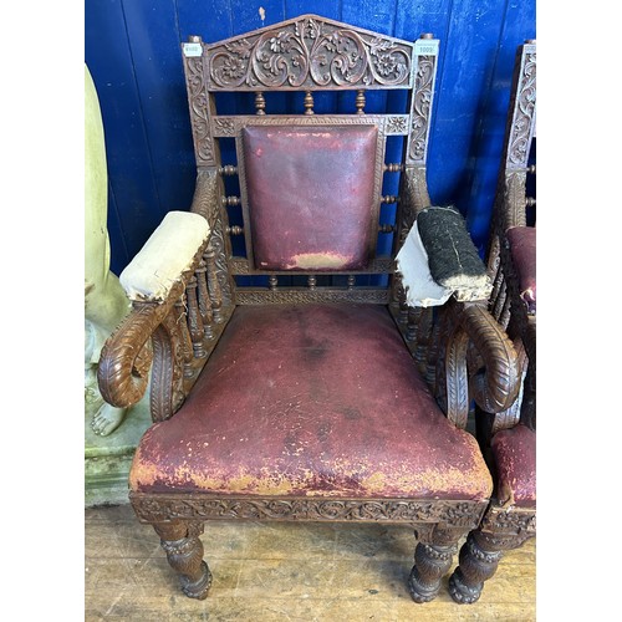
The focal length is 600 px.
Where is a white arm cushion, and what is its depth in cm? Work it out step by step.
Pixel: (164, 256)
Edges: (129, 299), (199, 214)
Span in the image = √((199 - 129)² + (299 - 214)²) = 110 px
Physical span ≈ 20.0 cm
Depth = focal length × physical span / span in the image = 600 × 20.0 / 110 = 109.1 cm
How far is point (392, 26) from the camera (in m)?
1.403
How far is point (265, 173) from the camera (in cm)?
136.1
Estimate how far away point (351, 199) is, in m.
1.381
